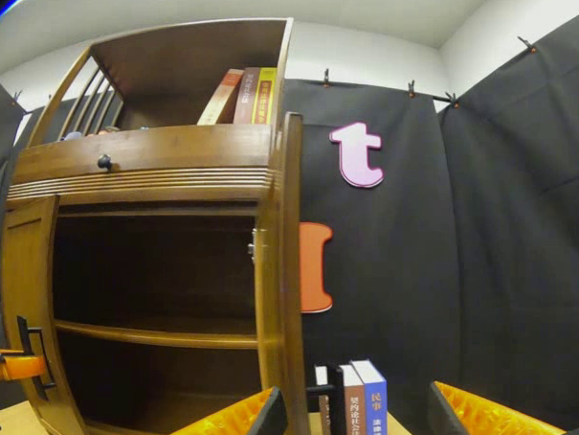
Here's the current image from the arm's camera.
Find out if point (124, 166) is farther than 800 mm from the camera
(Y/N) N
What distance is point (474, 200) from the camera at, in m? about 0.950 m
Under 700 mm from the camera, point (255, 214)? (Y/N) Y
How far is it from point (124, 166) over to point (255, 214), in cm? about 25.3 cm
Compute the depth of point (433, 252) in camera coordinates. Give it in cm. about 97.6 cm
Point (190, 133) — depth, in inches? about 19.5 in
